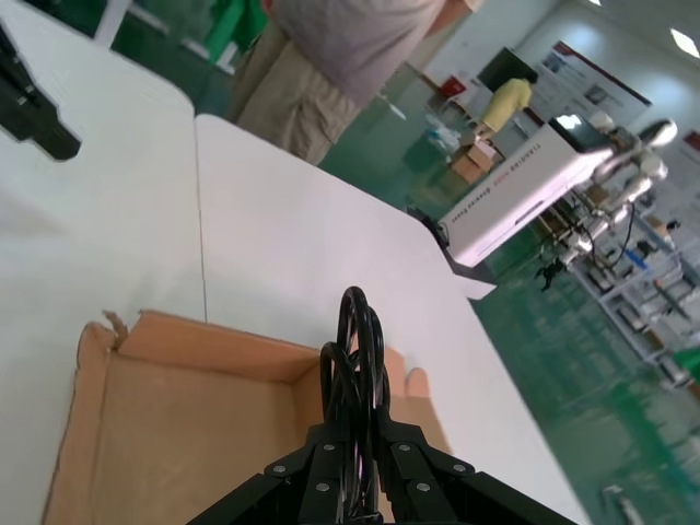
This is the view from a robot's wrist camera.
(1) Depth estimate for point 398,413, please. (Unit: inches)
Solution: 18.9 inches
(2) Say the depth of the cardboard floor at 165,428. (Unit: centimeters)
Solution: 31.5 centimeters
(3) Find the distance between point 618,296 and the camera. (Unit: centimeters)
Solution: 419.4 centimeters
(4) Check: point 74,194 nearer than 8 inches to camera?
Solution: no
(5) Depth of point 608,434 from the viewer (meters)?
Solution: 2.594 meters
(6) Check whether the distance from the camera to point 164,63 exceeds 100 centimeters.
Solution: yes
